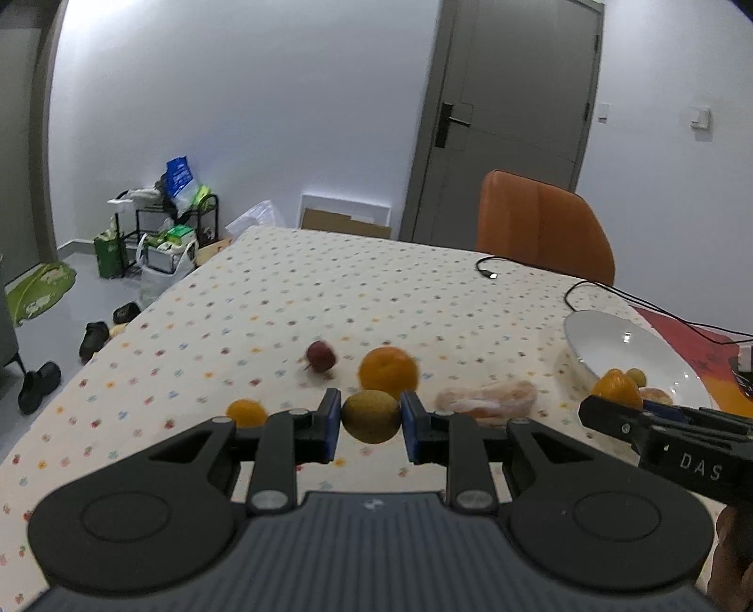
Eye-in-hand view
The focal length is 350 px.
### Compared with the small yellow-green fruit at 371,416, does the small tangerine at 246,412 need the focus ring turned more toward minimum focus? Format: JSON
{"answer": "no"}

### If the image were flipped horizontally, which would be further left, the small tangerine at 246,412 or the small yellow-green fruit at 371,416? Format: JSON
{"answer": "the small yellow-green fruit"}

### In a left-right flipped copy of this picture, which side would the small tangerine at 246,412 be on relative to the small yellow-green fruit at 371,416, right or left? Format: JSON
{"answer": "right"}

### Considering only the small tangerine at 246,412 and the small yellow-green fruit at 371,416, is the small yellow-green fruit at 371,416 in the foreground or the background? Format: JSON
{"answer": "the foreground"}

